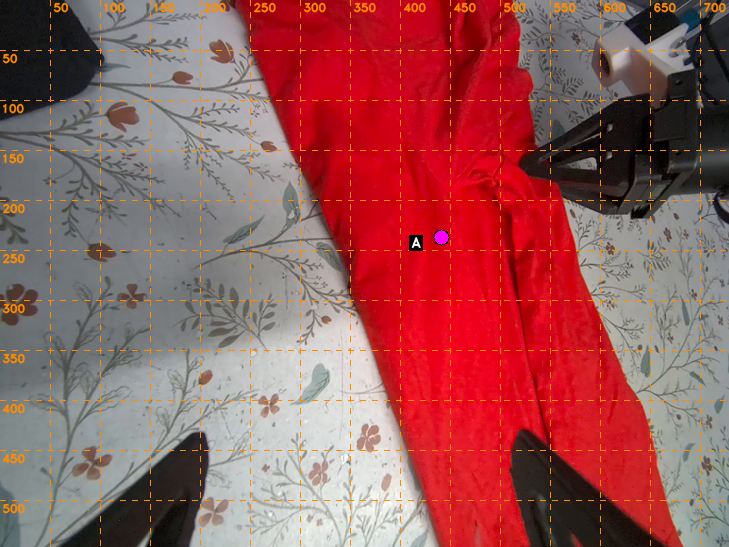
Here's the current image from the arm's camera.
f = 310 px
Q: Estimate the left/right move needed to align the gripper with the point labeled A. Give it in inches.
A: 2.6 inches right.
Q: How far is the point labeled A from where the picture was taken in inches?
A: 9.1 inches.
